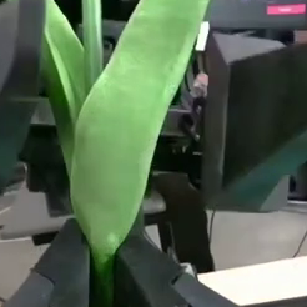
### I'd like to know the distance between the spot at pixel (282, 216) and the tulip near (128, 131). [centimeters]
My estimate is 252.3 cm.

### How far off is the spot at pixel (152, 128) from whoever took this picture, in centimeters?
9.3 cm from the camera.

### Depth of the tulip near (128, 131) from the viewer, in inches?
I'd estimate 3.6 in.

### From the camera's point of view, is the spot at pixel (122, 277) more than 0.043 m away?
Yes.

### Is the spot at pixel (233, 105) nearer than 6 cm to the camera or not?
No.

